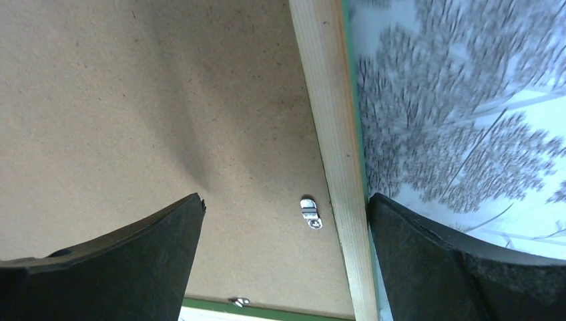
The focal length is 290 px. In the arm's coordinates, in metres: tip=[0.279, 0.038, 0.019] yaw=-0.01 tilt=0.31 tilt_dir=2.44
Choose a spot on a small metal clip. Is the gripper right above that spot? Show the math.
Small metal clip: pixel (309, 210)
Where the gripper would land: (288, 187)
Offset right in the image ≈ 0.012 m
Offset up in the image ≈ -0.014 m
Image right, in the arm's axes = (cos(yaw), sin(yaw)) = (cos(-0.01), sin(-0.01)) = (1.000, -0.010)
Image up, in the arm's axes = (-sin(yaw), cos(yaw)) = (0.010, 1.000)
Move = offset right × image right + offset up × image up = 0.012 × (1.000, -0.010) + (-0.014) × (0.010, 1.000) = (0.012, -0.014) m
Target = tip + move = (0.279, 0.038) + (0.012, -0.014) = (0.291, 0.024) m
Distance to move = √(0.012² + (-0.014)²) = 0.018 m
Lined up (within 0.02 m)? 0.018 < 0.02, so yes
